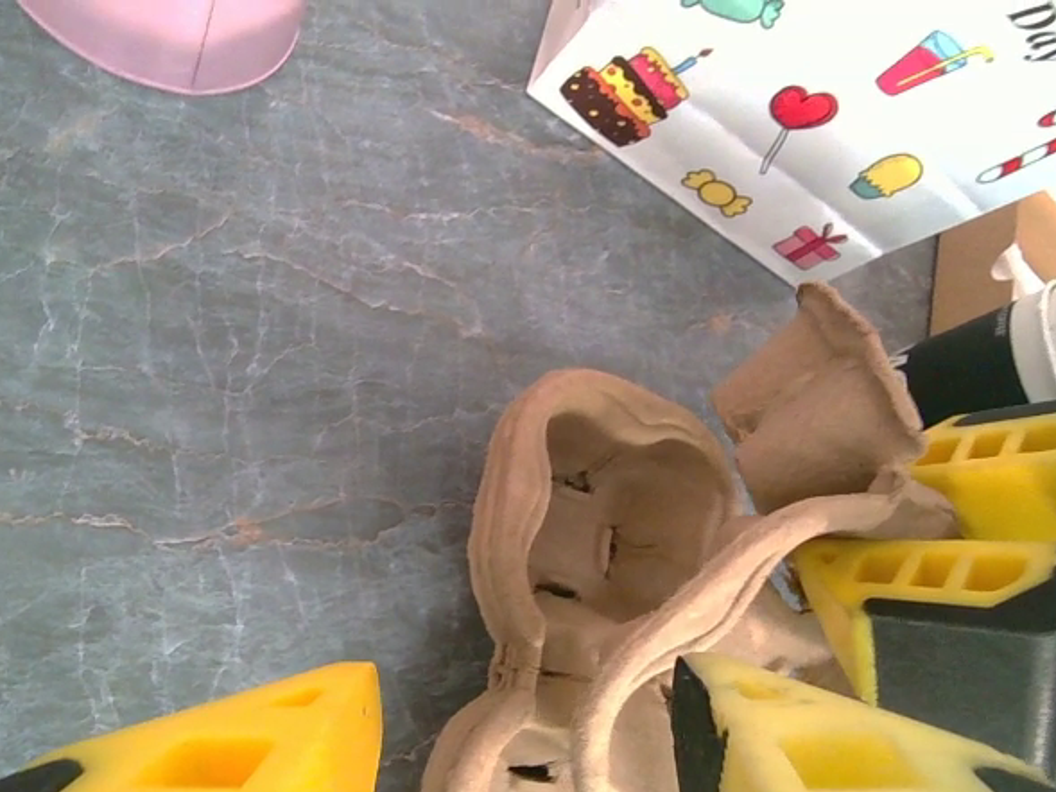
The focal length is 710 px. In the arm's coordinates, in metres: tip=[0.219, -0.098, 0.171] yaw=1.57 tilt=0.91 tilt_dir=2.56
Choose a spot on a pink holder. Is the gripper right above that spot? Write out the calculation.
Pink holder: pixel (178, 45)
Where the gripper would land: (241, 656)
Offset right in the picture ≈ -0.043 m
Offset up in the picture ≈ 0.197 m
Picture right, in the arm's axes = (cos(yaw), sin(yaw)) = (cos(1.57), sin(1.57)) = (0.001, 1.000)
Picture up, in the arm's axes = (-sin(yaw), cos(yaw)) = (-1.000, 0.001)
Move = offset right × picture right + offset up × picture up = -0.043 × (0.001, 1.000) + 0.197 × (-1.000, 0.001) = (-0.197, -0.043) m
Goal = tip + move = (0.219, -0.098) + (-0.197, -0.043) = (0.022, -0.141) m
Distance to move = √((-0.197)² + (-0.043)²) = 0.202 m
Lined up (within 0.02 m)? 0.202 ≥ 0.02, so no
